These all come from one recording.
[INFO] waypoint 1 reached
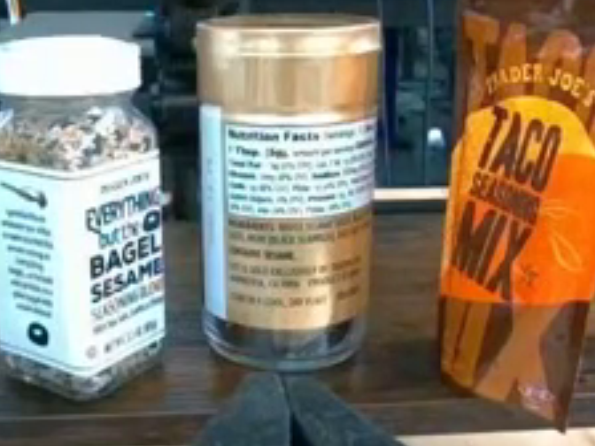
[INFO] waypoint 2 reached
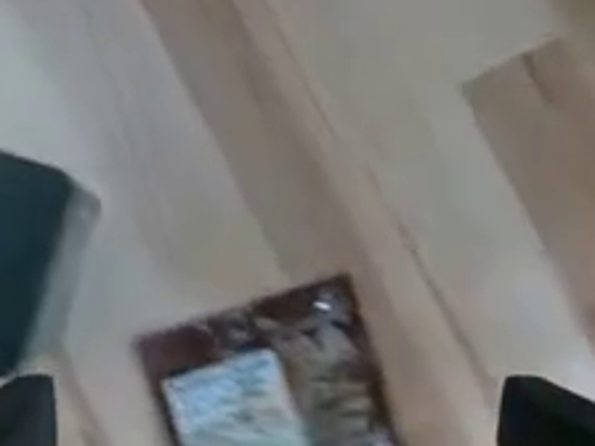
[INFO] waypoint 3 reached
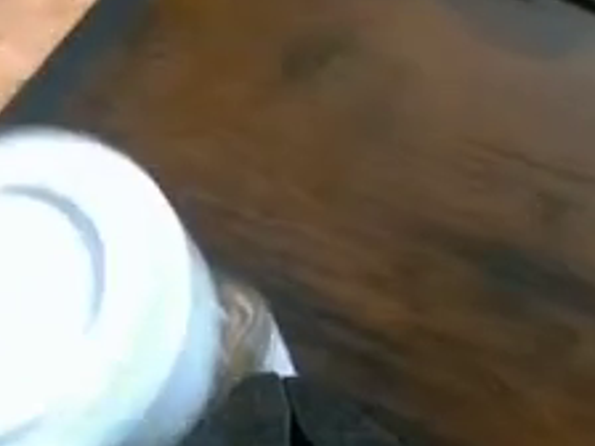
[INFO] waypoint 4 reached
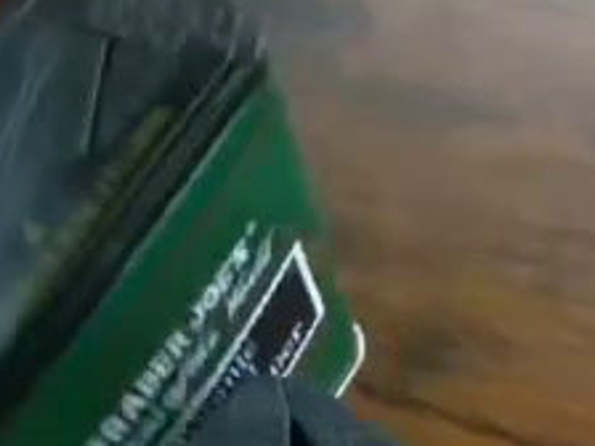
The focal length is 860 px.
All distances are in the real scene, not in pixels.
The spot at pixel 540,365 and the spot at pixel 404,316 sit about 2.3 cm from each other.
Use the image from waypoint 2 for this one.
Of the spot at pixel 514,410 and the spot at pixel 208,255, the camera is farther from the spot at pixel 208,255.
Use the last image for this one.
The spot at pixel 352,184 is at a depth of 16.7 cm.
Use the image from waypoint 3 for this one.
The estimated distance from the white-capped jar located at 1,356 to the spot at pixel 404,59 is 17.0 cm.
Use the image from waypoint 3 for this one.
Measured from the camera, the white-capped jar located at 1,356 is 8.7 cm away.
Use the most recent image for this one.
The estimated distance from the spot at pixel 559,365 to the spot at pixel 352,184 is 5.0 cm.
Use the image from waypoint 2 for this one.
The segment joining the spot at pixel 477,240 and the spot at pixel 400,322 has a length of 4.1 cm.
